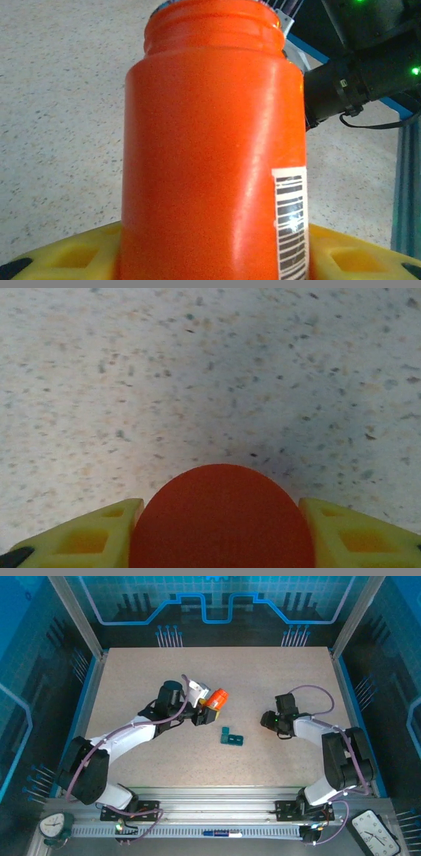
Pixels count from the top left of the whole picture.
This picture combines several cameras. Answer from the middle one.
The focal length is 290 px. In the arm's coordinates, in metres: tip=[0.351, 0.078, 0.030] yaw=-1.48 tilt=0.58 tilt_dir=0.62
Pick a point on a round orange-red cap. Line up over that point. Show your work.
Round orange-red cap: at (222, 531)
Going straight down, the gripper lands at: (223, 516)
Error right in the picture ≈ 0.005 m
Error up in the picture ≈ 0.003 m
Picture right, in the arm's axes = (cos(yaw), sin(yaw)) = (cos(-1.48), sin(-1.48)) = (0.091, -0.996)
Picture up, in the arm's axes = (-sin(yaw), cos(yaw)) = (0.996, 0.091)
Move = error right × picture right + error up × picture up = 0.005 × (0.091, -0.996) + 0.003 × (0.996, 0.091) = (0.003, -0.005) m
New position = tip + move = (0.351, 0.078) + (0.003, -0.005) = (0.354, 0.073) m
Distance to move = √(0.003² + (-0.005)²) = 0.006 m
Already lined up (within 0.02 m)? 0.006 < 0.02, so yes
